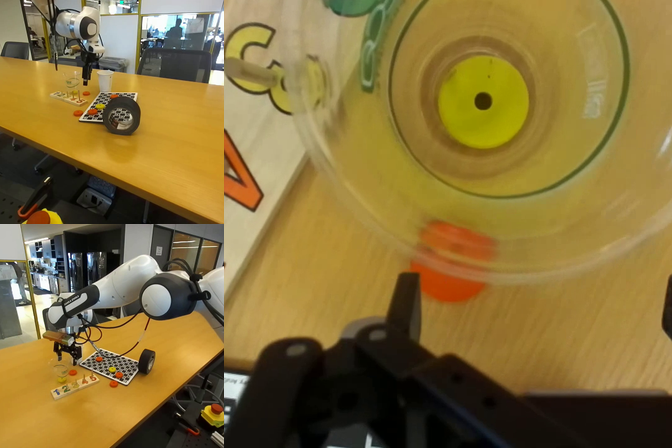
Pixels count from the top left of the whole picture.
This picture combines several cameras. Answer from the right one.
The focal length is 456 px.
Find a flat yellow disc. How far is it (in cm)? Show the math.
Position in the image: (483, 124)
Edges: (483, 54), (483, 148)
Size in pixels = 148 - 54 = 94 px
Actual size ≈ 3.7 cm
Depth = focal length · actual size / size in pixels = 456 · 3.7 / 94 = 17.9 cm
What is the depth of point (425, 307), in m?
0.213
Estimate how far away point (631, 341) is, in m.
0.221
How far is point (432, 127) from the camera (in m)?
0.197
